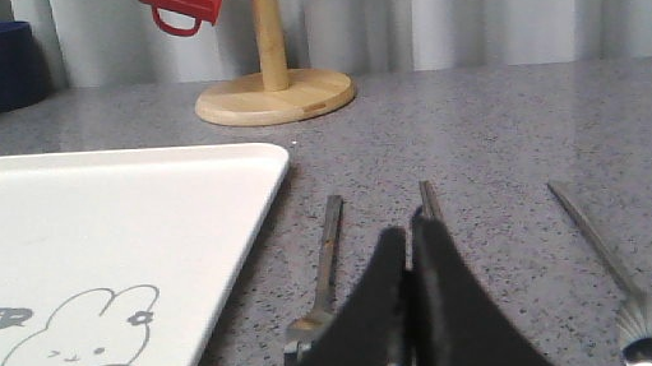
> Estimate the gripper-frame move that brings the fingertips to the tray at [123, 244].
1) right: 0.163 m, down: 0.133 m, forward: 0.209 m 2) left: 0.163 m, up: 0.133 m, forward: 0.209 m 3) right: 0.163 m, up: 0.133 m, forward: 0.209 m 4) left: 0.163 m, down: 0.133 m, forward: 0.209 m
4)
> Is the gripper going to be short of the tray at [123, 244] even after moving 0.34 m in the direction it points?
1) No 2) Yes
1)
